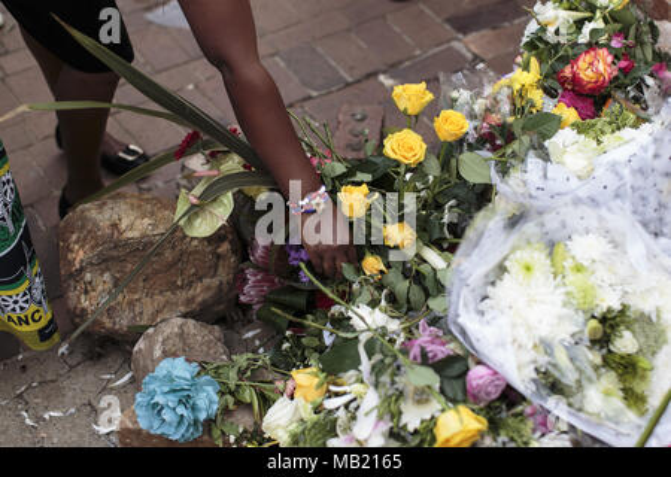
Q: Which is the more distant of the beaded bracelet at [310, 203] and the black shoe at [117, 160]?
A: The black shoe is the farther one.
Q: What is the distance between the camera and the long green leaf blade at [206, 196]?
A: I'd say 5.5 feet.
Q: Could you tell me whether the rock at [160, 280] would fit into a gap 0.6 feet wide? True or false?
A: False.
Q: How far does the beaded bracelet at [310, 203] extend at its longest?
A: Approximately 0.2 feet.
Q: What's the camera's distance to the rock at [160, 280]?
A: I'd estimate 6.0 feet.
